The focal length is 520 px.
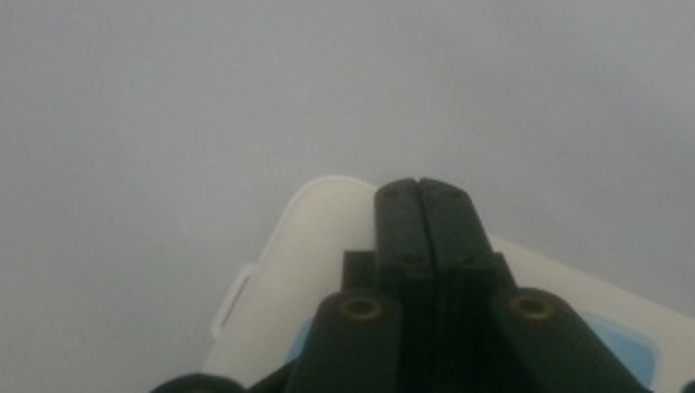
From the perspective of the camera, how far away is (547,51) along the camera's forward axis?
16.4 centimetres

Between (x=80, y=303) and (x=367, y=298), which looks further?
(x=80, y=303)

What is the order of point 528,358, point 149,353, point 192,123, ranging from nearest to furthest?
point 528,358, point 149,353, point 192,123

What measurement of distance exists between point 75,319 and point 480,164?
120 millimetres

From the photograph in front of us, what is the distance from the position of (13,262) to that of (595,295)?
15.0 centimetres

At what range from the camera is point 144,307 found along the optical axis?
142 millimetres

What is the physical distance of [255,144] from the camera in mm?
156

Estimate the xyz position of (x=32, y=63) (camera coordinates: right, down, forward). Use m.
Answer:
(-0.098, -0.042, 0.166)

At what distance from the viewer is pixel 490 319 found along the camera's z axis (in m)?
0.072

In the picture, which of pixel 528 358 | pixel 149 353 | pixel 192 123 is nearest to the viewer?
pixel 528 358

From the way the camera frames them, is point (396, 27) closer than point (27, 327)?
No

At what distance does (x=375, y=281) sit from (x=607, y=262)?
0.299 feet

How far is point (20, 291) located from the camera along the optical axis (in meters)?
0.144

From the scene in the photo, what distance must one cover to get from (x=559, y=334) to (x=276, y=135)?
0.109 m

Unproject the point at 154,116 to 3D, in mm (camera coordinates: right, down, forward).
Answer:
(-58, -24, 159)

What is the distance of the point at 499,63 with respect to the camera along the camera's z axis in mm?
163

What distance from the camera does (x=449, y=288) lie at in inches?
3.13

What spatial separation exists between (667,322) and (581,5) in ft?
0.358

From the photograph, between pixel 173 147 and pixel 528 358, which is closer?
pixel 528 358

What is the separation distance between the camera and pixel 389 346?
65 mm

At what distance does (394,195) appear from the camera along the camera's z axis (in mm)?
108

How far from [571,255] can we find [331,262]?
0.072m

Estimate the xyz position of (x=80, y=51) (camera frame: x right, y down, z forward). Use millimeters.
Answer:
(-84, -46, 167)
